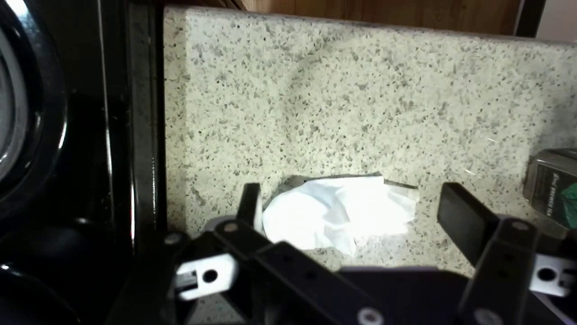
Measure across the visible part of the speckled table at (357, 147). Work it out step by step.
Actual span ≈ 35.1 cm
Edge pixels: (166, 129), (526, 163)
Span in pixels = √((526 − 166)² + (163 − 129)²) = 362 px
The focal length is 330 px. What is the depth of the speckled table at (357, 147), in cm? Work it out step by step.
Depth = focal length × actual span / span in pixels = 330 × 35.1 / 362 = 32.0 cm
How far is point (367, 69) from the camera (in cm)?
30.1
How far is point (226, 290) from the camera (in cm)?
11.5
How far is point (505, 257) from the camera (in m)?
0.091
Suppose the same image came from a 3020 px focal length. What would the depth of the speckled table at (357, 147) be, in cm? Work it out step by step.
Depth = focal length × actual span / span in pixels = 3020 × 35.1 / 362 = 292.8 cm
